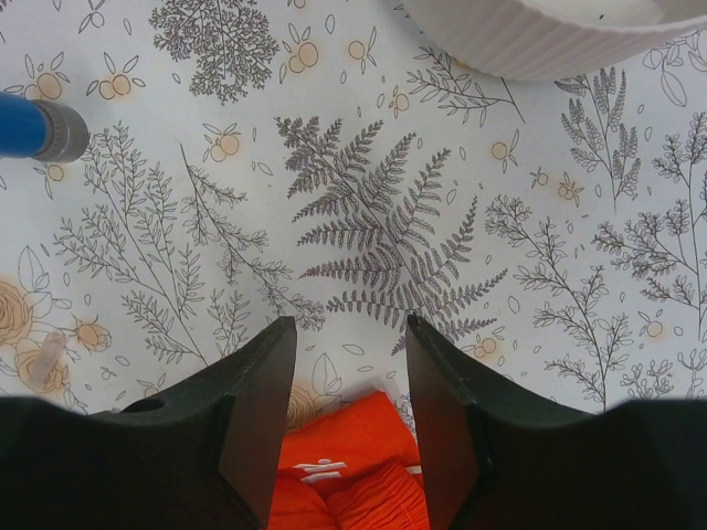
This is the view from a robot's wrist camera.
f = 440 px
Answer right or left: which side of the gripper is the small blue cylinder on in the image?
Left
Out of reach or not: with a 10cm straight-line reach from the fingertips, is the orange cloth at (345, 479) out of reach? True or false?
True
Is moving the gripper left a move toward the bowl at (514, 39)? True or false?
False
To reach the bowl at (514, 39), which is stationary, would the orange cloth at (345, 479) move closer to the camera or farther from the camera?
Closer
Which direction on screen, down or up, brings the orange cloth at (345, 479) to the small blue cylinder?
Up
